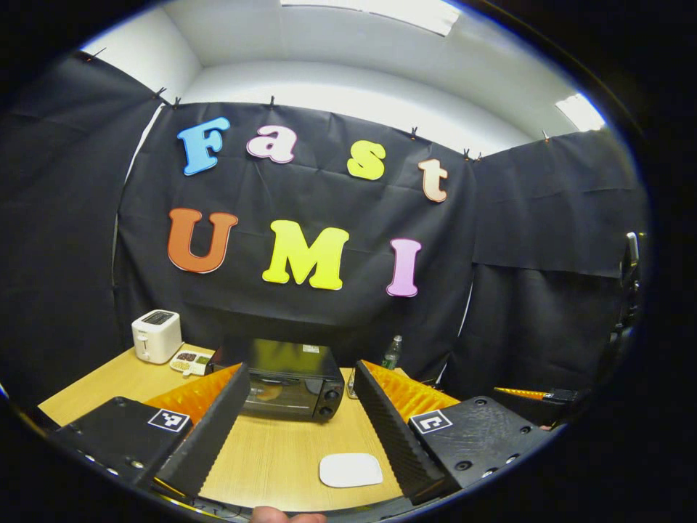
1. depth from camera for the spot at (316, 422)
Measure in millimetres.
481 mm
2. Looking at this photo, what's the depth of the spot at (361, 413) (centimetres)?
55.4 cm
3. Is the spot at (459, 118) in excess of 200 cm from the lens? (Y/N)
N
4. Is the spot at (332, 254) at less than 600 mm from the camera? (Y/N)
N
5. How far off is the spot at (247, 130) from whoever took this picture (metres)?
0.844 m
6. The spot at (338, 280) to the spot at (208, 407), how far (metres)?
0.909 m
